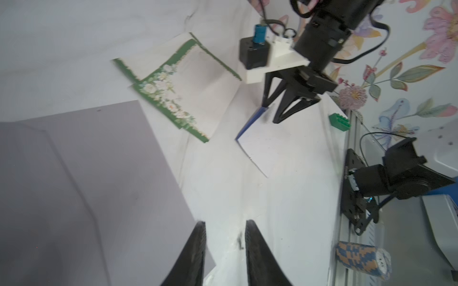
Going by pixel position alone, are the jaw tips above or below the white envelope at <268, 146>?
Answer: The jaw tips appear below the white envelope at <268, 146> in the picture.
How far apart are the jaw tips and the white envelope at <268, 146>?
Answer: The gap from the gripper tips to the white envelope at <268, 146> is around 0.229 m.
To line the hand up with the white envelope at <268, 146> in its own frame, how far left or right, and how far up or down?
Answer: The in-plane displacement from the gripper axis to the white envelope at <268, 146> amounts to 0.078 m right and 0.062 m down.
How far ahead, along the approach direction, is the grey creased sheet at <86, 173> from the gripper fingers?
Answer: For the fingertips to be even with the grey creased sheet at <86, 173>, the arm must advance 0.069 m.
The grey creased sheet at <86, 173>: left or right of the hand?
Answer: The lateral correction needed for the grey creased sheet at <86, 173> is to the left.
